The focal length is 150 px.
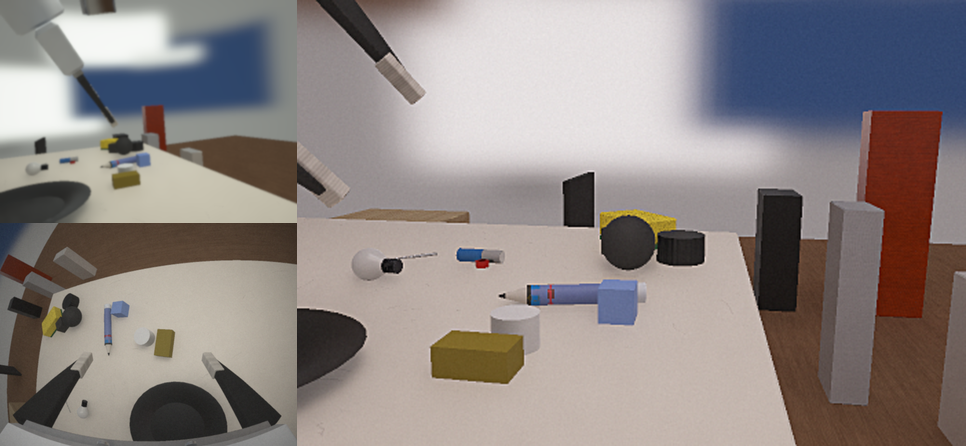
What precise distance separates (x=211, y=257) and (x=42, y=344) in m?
1.314

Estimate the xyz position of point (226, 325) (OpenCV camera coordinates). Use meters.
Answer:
(0.132, -0.015, 0.234)

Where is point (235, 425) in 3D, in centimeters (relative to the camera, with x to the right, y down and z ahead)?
(14.4, 14.9, 18.7)

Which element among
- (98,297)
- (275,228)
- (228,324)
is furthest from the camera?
(275,228)

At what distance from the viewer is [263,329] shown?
20.2 cm

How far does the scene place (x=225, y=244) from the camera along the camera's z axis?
105.1cm

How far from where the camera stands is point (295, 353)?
0.548 feet

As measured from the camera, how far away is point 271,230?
0.860 meters

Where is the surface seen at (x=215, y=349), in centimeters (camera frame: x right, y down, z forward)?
(11.2, 2.4, 23.3)

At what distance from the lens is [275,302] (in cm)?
19.8

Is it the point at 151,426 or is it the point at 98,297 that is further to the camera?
the point at 98,297

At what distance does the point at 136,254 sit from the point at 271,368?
160.1 centimetres

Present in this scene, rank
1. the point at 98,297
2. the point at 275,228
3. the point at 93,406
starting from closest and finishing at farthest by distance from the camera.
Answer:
the point at 93,406
the point at 98,297
the point at 275,228

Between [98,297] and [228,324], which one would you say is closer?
[228,324]

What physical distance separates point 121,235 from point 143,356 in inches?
76.94

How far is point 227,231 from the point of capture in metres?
1.064

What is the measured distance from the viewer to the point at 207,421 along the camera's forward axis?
205 millimetres

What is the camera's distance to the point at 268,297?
206 millimetres

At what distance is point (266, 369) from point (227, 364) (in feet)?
0.234

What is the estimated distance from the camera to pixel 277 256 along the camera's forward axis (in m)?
0.821

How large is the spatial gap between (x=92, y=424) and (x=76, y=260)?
1.632 metres

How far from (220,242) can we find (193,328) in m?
1.289

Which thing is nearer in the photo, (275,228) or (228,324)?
(228,324)
